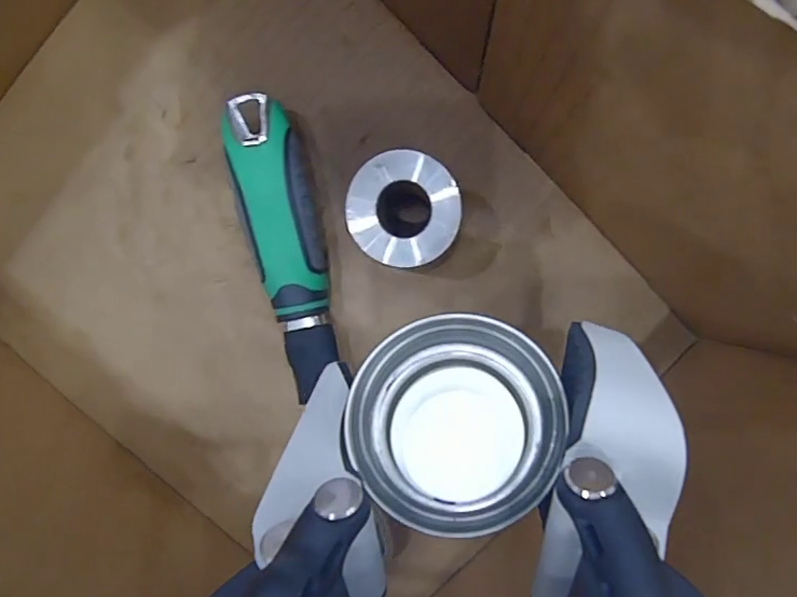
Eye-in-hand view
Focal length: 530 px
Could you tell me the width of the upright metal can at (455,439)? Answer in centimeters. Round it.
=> Something like 4 centimeters.
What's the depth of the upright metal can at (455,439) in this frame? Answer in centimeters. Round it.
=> Close to 9 centimeters.
